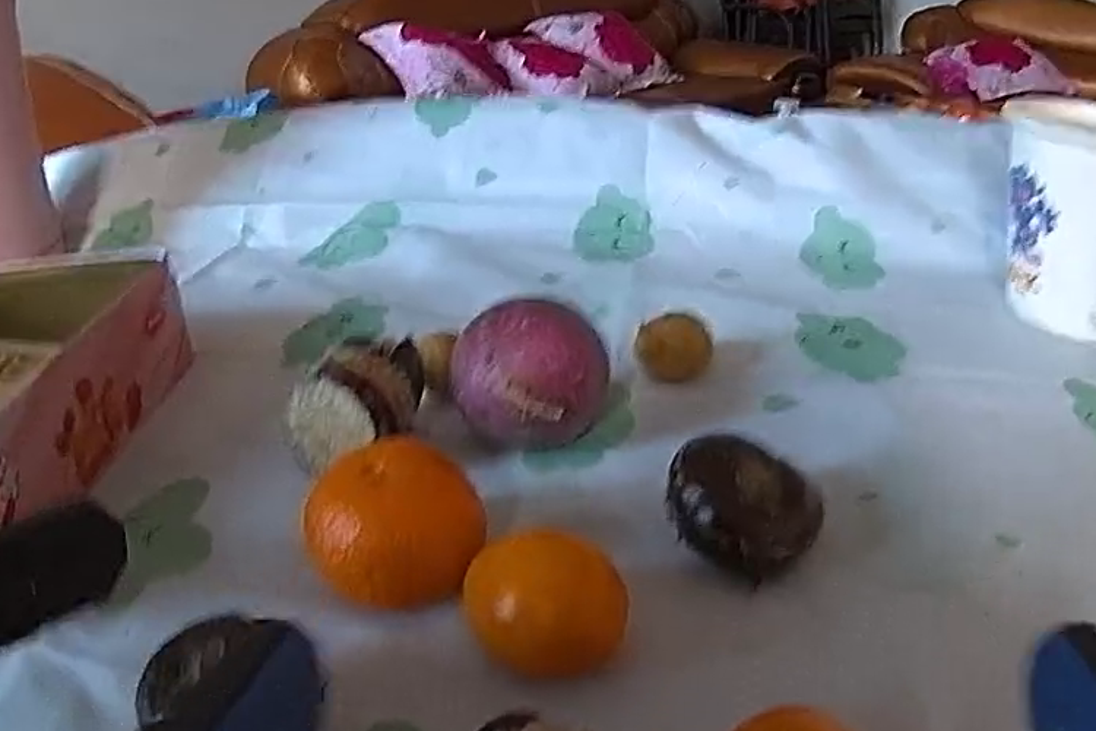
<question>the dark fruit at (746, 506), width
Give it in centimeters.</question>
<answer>Around 4 centimeters</answer>
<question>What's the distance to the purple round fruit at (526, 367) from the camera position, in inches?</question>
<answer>Around 11 inches</answer>
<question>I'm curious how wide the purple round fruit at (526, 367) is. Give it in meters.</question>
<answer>Around 0.05 meters</answer>
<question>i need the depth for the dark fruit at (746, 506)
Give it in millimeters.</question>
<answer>Around 228 millimeters</answer>
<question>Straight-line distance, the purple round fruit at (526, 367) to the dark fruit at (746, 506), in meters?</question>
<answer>Around 0.08 meters</answer>
